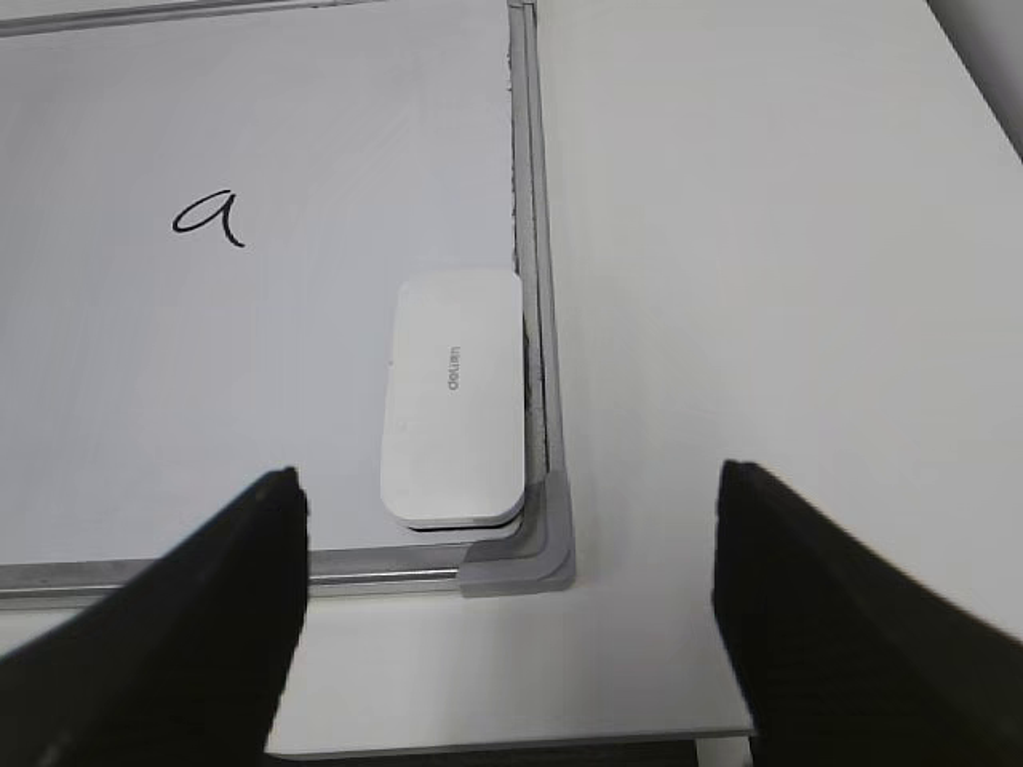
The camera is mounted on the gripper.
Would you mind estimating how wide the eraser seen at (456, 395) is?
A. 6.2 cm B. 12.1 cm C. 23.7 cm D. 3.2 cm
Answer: A
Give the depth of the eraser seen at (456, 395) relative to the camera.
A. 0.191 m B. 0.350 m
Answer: B
